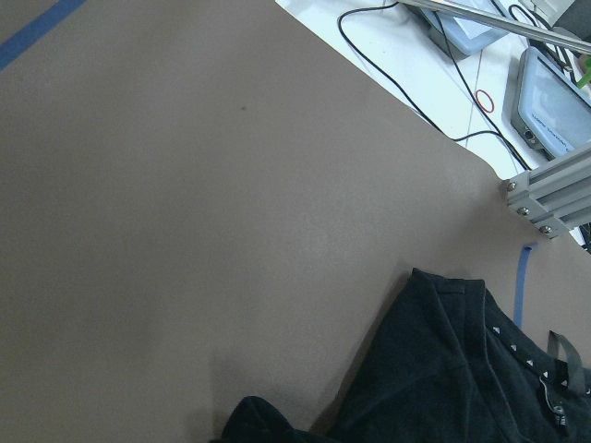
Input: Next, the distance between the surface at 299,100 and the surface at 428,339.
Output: About 7.6 inches
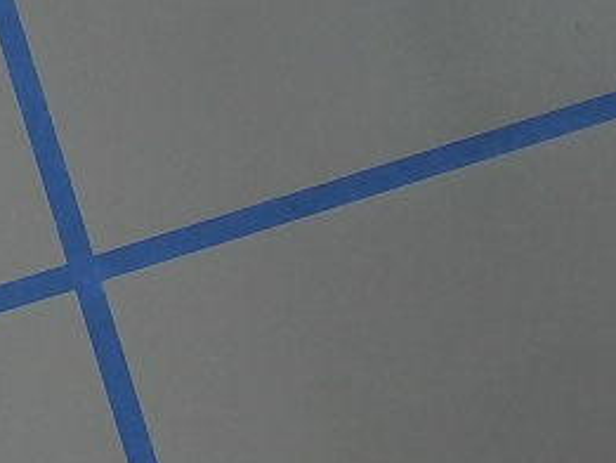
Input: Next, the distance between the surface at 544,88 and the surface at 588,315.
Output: About 3.4 inches
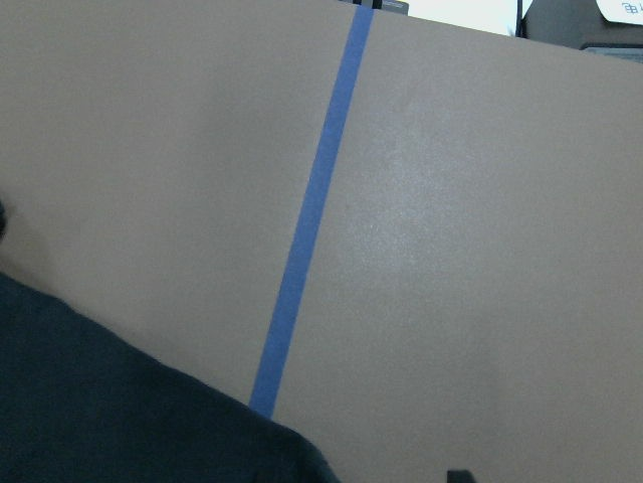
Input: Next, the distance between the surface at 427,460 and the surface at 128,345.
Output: About 5.0 inches
